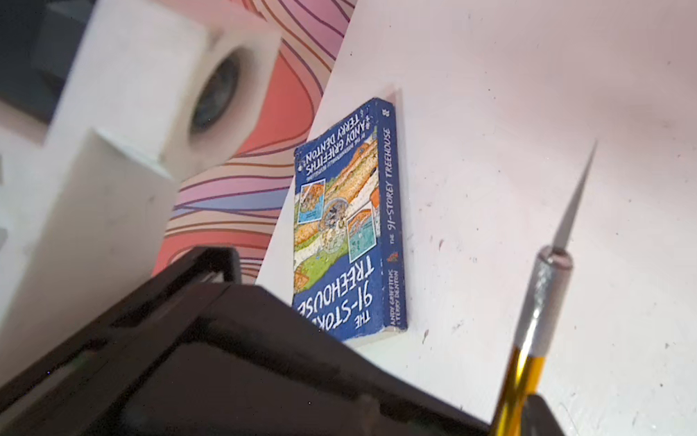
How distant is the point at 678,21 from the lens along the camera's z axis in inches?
8.40

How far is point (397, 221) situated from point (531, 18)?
189mm

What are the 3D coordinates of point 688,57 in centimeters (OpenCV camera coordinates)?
(17.9, -7.8, 20.7)

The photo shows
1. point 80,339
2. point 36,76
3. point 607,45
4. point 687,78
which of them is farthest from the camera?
point 607,45

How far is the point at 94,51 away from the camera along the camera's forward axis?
9.7 centimetres

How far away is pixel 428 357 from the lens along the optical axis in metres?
0.353

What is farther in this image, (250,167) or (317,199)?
(250,167)

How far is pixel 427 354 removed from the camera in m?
0.356

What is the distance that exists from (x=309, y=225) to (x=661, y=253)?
1.098 feet

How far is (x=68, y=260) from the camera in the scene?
114 millimetres

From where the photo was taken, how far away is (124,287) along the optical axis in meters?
0.135

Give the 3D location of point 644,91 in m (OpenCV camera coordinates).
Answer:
(0.165, -0.065, 0.227)

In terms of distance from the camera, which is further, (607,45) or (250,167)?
(250,167)

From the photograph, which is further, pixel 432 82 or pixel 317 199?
pixel 317 199

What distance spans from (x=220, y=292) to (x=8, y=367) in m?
0.042

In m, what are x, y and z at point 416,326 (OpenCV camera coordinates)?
(0.056, 0.077, 0.370)

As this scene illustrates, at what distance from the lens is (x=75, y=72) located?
99 mm

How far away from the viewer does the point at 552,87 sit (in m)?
0.285

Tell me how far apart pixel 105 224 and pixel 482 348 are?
0.251 m

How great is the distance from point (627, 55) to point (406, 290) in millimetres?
235

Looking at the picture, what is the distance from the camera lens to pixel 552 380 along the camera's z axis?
0.849 feet

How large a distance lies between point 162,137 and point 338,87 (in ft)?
1.597

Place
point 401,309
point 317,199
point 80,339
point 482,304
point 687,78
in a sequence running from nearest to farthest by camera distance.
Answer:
1. point 80,339
2. point 687,78
3. point 482,304
4. point 401,309
5. point 317,199
